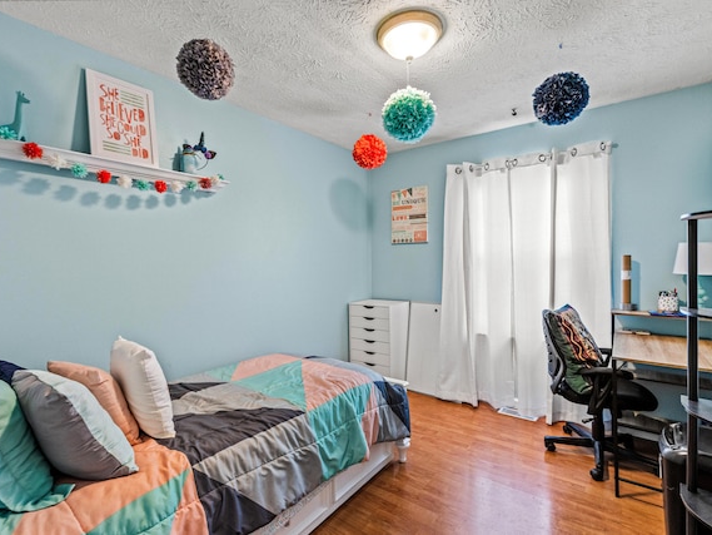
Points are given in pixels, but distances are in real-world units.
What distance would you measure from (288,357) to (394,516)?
4.30 feet

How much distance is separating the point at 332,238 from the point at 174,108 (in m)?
1.85

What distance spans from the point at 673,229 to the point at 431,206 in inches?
75.7

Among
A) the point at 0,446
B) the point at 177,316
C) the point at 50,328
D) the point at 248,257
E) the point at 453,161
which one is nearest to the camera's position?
the point at 0,446

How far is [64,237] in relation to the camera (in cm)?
196

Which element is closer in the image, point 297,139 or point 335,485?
point 335,485

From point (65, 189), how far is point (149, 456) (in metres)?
1.51

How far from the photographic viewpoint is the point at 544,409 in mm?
3213

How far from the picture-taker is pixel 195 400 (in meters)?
2.01

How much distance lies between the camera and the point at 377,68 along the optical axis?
7.60 ft

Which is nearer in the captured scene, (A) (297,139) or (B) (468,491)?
(B) (468,491)

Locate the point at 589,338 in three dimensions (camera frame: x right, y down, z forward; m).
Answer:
(1.62, 0.50, 2.64)

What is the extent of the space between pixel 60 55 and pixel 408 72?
6.52 ft

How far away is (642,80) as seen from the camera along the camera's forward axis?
2592 mm

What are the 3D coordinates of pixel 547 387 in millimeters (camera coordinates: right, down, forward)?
(1615, 1018, 3196)

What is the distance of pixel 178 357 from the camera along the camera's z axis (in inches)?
97.2

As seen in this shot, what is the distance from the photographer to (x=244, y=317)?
2928mm

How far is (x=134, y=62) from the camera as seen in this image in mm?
2206

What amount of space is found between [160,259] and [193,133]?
36.4 inches

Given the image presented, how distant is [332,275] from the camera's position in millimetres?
3811

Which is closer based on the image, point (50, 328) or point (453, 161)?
point (50, 328)

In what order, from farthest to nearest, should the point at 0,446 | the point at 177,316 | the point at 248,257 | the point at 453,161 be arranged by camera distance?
the point at 453,161 > the point at 248,257 > the point at 177,316 > the point at 0,446

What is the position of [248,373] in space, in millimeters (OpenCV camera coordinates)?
(-739, 726, 2489)
